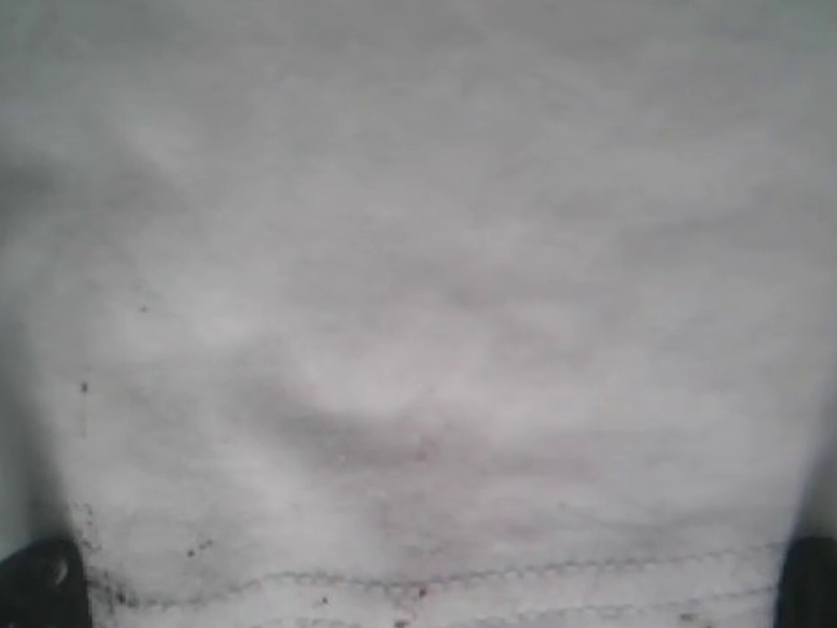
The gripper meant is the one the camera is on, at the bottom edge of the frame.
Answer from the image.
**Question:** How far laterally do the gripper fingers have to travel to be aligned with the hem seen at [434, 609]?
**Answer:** 0.1 centimeters to the left.

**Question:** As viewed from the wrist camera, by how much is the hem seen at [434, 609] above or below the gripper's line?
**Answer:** 0.2 centimeters down.

